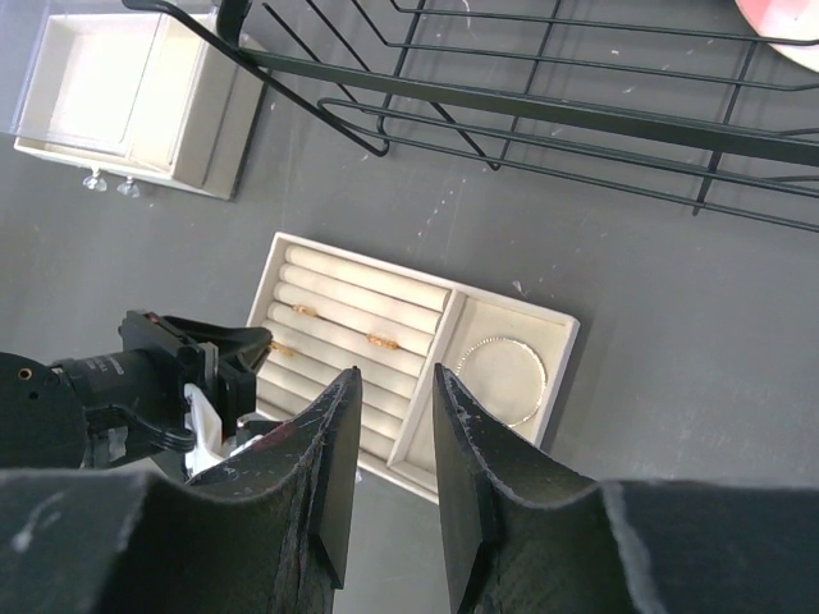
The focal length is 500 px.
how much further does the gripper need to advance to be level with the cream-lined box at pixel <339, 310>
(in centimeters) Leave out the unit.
15.6
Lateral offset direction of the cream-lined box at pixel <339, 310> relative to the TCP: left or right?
left
